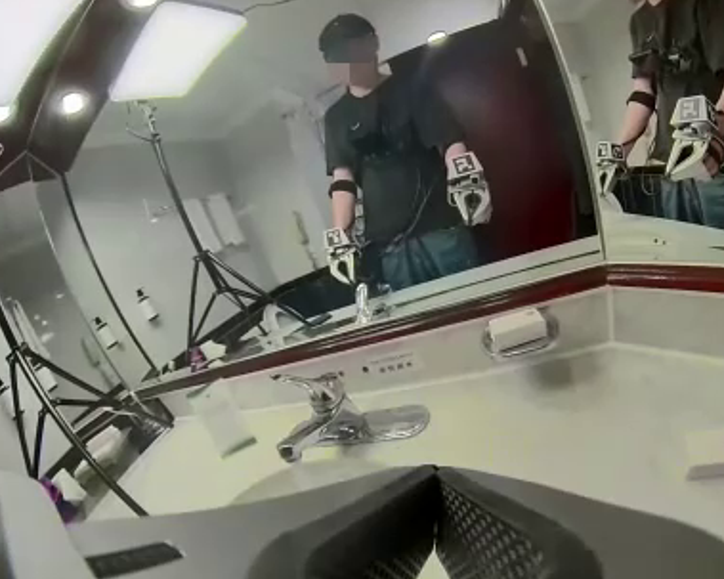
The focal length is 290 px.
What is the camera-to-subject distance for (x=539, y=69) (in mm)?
1128

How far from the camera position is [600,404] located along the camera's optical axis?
25.4 centimetres

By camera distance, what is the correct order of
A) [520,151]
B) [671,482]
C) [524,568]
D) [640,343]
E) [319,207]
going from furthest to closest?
1. [319,207]
2. [520,151]
3. [640,343]
4. [671,482]
5. [524,568]

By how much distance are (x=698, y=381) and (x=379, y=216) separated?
1047 mm

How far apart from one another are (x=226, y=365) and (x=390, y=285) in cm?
72.1

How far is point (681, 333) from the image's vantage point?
0.736 ft

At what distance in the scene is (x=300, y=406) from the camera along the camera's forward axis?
593mm

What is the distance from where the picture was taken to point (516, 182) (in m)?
1.361

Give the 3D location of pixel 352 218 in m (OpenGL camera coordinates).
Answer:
(-0.041, 0.269, -1.110)

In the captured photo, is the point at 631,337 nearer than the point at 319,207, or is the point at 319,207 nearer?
the point at 631,337

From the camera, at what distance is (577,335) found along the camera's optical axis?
344 millimetres

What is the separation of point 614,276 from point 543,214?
4.360ft

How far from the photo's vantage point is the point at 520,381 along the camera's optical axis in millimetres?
365

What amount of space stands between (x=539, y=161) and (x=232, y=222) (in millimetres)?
1914

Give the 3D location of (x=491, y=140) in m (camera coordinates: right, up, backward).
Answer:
(0.638, 0.801, -1.329)

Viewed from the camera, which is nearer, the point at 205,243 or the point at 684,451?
the point at 684,451

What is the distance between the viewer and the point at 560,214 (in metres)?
1.345

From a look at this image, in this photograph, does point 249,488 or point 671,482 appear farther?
point 249,488

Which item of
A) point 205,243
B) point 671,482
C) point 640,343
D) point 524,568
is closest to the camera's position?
point 524,568

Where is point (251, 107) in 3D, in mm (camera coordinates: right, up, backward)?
(-804, 1239, -1867)

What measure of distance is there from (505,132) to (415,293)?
103.6cm

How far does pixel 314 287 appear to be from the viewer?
2.208m

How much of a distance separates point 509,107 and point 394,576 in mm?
1734
